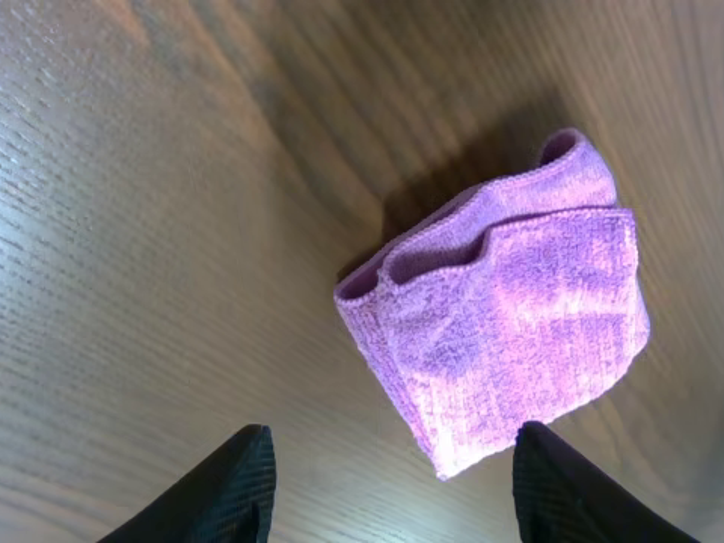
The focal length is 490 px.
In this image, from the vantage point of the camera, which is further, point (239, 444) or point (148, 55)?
point (148, 55)

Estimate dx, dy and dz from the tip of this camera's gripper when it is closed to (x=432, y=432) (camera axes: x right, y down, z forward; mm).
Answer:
(31, 46, 148)

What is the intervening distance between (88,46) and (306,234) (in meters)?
0.100

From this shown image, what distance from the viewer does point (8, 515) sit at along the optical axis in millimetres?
202

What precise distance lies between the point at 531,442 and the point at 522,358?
0.171m

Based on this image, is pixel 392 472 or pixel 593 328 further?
pixel 392 472

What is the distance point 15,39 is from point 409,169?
14.6 cm

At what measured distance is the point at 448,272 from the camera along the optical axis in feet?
0.647

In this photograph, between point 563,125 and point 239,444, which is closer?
point 239,444

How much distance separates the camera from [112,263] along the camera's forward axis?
0.185m

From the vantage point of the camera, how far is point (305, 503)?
26.8 centimetres

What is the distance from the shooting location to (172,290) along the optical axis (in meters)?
0.197

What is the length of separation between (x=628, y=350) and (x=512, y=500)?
0.202 metres

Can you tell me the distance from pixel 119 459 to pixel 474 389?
0.163 metres

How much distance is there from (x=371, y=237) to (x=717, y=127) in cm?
25.1

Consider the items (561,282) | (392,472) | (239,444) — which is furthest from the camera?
(392,472)

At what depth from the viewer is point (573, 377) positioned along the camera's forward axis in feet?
0.822

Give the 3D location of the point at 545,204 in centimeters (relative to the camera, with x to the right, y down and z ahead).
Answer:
(7.8, -2.9, 20.5)

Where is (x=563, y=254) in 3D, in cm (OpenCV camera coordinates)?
(9.0, -0.8, 21.4)

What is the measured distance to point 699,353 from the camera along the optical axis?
0.398 m

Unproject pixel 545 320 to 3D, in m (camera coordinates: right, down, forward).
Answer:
(0.088, 0.024, 0.230)

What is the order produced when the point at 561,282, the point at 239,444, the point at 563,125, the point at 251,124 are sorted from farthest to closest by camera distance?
the point at 563,125 > the point at 561,282 > the point at 251,124 > the point at 239,444

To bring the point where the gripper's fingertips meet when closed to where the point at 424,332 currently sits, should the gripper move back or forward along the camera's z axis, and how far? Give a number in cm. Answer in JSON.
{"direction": "forward", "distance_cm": 11.3}

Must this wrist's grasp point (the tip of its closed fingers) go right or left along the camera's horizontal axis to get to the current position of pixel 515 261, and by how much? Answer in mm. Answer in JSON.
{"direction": "right", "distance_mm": 64}

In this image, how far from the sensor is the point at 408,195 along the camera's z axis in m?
0.226

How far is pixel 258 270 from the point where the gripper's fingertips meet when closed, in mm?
129

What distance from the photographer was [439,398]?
0.233 metres
